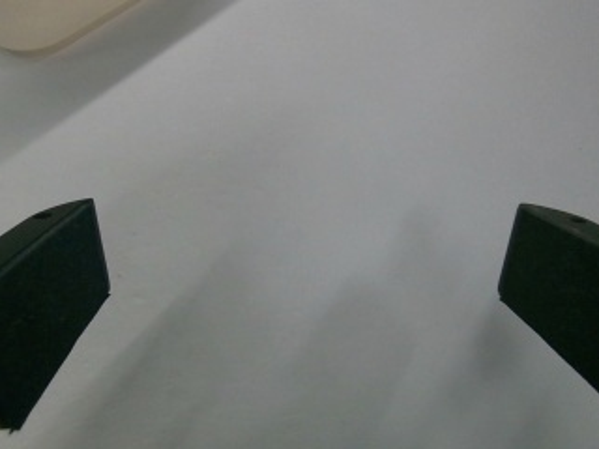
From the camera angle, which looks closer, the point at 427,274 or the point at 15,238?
the point at 15,238

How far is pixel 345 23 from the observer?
0.188 metres

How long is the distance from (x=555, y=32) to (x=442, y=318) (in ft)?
0.494

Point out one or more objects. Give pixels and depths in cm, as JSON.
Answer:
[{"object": "container", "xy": [27, 19], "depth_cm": 15.5}]

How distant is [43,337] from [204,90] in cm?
12.3

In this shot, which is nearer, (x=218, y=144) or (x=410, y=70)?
(x=218, y=144)

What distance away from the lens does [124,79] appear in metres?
0.166

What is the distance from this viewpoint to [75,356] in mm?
113

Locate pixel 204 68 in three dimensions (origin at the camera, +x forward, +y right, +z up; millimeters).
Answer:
(171, -40, 67)

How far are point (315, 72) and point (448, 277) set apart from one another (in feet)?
0.327

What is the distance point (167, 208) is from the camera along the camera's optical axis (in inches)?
5.40

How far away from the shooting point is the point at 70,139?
150 mm

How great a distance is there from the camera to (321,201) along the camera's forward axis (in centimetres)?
14.0

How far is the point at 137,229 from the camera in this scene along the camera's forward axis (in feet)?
0.436

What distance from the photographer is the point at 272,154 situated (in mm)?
150

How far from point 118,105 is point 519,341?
16.3 centimetres

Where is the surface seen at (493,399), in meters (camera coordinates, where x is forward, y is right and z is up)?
(0.112, 0.052, -0.047)

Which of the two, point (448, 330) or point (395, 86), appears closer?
point (448, 330)
